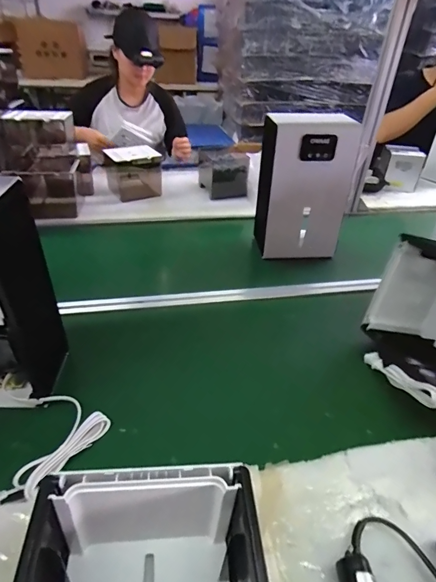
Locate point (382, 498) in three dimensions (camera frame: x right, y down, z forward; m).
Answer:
(0.218, 0.276, 0.505)

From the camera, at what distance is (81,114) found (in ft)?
4.729

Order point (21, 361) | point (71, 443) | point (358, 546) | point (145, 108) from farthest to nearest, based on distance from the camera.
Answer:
point (145, 108), point (21, 361), point (71, 443), point (358, 546)

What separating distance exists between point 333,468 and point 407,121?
1.612m

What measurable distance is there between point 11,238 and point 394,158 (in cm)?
148.6

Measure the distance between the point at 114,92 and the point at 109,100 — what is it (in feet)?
0.141

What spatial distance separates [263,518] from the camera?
0.484m

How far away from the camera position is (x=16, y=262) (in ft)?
1.611

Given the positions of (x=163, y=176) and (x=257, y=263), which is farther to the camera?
(x=163, y=176)

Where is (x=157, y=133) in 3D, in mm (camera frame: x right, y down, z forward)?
(-264, -685, 1658)

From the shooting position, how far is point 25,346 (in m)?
0.592

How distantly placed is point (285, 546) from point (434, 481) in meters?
0.227

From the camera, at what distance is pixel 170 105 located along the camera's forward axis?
5.413ft

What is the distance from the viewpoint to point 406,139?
5.484 feet

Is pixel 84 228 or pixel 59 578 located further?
pixel 84 228

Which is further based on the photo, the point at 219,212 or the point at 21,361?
the point at 219,212

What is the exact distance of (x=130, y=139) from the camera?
1.484 m

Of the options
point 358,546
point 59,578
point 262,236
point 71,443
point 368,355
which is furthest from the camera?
point 262,236

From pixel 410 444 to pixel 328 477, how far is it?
12.5 centimetres

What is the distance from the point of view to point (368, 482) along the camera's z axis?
51.8 cm

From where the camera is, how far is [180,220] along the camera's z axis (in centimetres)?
124.7

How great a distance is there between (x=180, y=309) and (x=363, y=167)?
2.699ft

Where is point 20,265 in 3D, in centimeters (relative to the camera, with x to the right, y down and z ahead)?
(-25.8, -3.3, 49.8)
